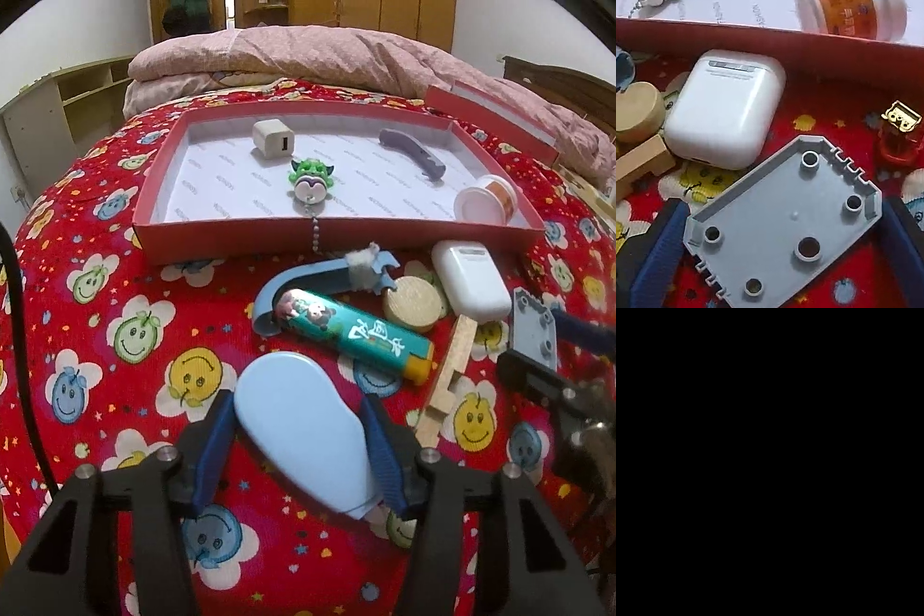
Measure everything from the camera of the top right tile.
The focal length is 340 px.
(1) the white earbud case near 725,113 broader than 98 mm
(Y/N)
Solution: N.
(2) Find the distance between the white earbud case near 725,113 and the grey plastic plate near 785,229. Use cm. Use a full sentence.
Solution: The actual distance between the white earbud case near 725,113 and the grey plastic plate near 785,229 is close to 4.9 cm.
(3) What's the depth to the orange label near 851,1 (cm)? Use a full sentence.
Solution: From the lens, the orange label near 851,1 is about 13.4 cm away.
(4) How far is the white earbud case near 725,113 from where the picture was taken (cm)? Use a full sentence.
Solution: Along the camera's viewing axis, the white earbud case near 725,113 is 13.0 cm out.
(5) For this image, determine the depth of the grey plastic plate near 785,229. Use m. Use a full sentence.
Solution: From the lens, the grey plastic plate near 785,229 is about 0.114 m away.
